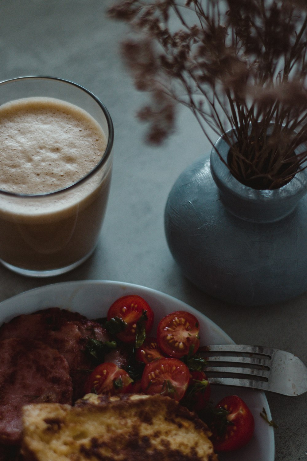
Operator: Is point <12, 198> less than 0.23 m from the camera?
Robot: No
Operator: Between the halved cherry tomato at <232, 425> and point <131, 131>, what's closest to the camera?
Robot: The halved cherry tomato at <232, 425>
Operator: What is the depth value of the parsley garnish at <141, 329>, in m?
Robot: 0.403 m
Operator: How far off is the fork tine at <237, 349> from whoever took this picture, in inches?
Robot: 15.8 in
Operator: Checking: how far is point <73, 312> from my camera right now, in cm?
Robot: 42.2 cm
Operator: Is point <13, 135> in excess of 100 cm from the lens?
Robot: No
